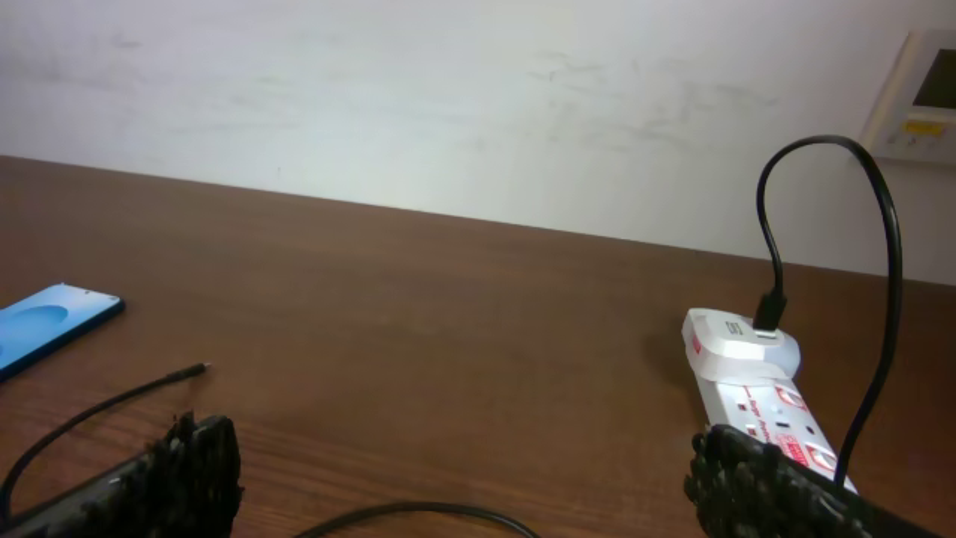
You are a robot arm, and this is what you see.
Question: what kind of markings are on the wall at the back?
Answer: the pale wall has faint grayish smudges and scuffs on it.

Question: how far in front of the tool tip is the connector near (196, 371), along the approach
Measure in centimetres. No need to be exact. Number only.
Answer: 21

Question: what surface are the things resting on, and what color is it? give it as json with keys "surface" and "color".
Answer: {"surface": "wooden tabletop", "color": "brown"}

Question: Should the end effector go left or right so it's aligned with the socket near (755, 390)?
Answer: right

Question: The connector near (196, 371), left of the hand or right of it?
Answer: left

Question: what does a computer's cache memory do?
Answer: it keeps frequently used data close to the processor so it can be reached faster.

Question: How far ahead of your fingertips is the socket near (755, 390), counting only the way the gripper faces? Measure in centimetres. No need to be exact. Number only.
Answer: 20

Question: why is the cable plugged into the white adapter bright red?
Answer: it isn't red, the cable plugged into the white adapter is black.

